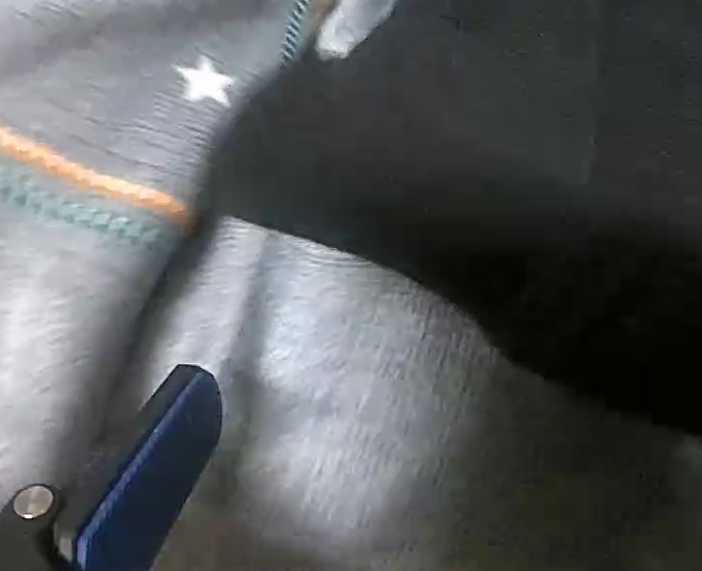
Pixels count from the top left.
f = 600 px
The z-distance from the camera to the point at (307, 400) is 14 cm.
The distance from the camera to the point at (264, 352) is 14 cm.
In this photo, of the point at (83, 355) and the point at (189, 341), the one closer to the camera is the point at (83, 355).
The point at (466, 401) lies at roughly 13 cm from the camera.
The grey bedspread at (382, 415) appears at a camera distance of 13 cm.
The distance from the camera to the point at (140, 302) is 14 cm.
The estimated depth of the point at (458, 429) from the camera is 13 cm.
